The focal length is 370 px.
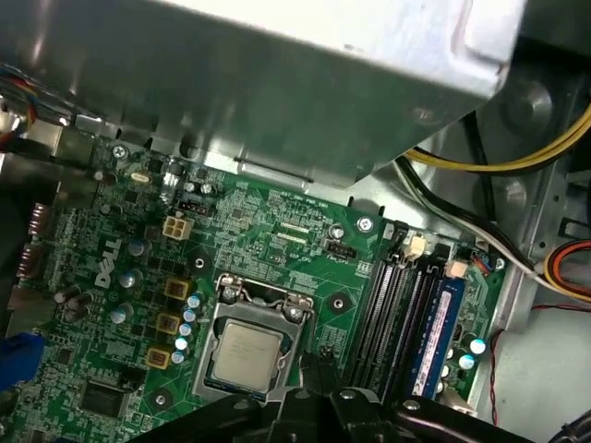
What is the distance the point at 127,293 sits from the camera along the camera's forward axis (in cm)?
19.1

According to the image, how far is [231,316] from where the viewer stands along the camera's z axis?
186 mm

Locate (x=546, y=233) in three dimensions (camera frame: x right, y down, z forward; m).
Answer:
(0.136, 0.004, 0.196)

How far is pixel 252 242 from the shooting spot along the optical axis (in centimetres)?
19.1

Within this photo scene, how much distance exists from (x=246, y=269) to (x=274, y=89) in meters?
0.13

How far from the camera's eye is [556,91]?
201mm

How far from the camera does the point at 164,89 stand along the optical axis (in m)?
0.10

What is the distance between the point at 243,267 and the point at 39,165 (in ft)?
0.34

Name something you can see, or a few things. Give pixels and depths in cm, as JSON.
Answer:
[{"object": "socket", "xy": [253, 346], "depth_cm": 18.5}, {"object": "green board", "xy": [277, 230], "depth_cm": 19.1}]

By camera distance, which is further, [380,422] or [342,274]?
[342,274]

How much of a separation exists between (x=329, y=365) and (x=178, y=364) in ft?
0.30

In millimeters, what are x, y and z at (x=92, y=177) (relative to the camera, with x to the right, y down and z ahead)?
(-102, -24, 183)

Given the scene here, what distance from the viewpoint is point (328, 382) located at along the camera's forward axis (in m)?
0.12

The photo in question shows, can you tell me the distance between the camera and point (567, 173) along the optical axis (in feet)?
0.64

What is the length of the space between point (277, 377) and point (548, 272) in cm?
14.1

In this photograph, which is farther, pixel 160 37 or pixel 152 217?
pixel 152 217

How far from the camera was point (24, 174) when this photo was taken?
0.519 ft
